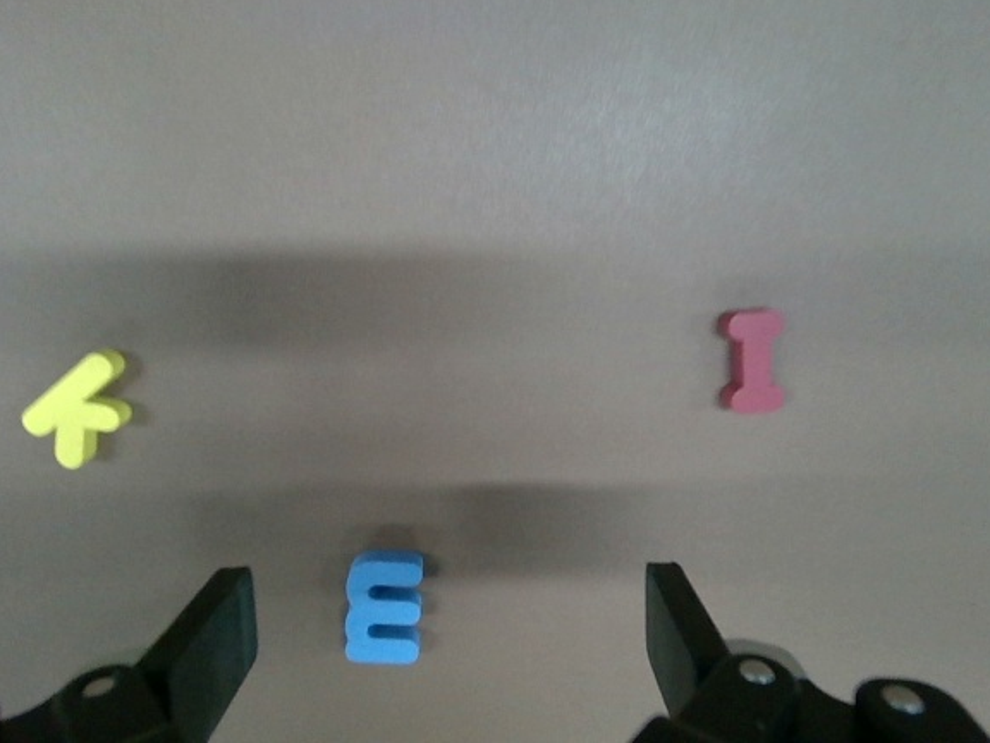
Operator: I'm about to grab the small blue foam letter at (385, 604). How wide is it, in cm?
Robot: 2.2 centimeters
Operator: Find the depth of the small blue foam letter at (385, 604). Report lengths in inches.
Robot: 8.3 inches
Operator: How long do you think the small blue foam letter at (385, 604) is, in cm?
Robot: 3.7 centimeters
